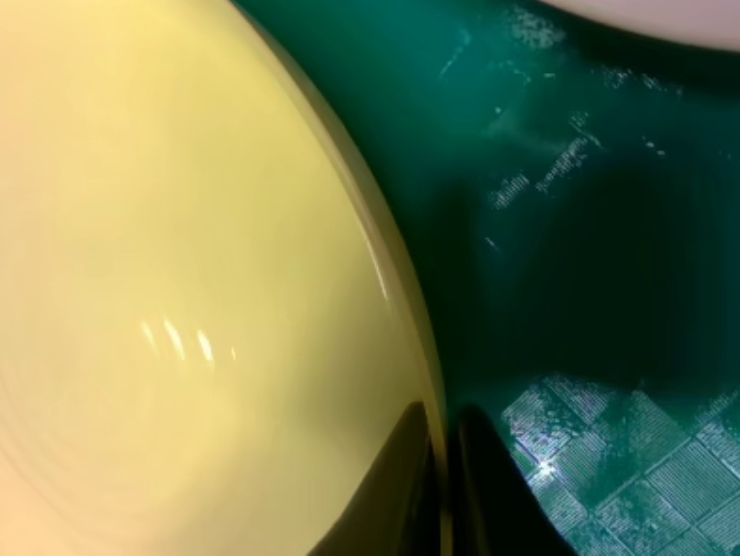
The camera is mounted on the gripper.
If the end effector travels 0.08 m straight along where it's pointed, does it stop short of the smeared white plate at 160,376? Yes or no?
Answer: No.
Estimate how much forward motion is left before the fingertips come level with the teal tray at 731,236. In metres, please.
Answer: 0.020 m.
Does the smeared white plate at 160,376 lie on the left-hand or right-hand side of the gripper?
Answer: Left.
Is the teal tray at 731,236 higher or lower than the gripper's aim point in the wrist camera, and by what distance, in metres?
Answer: 0.025 m up.
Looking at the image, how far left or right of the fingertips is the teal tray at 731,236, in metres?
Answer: 0.049 m to the right.
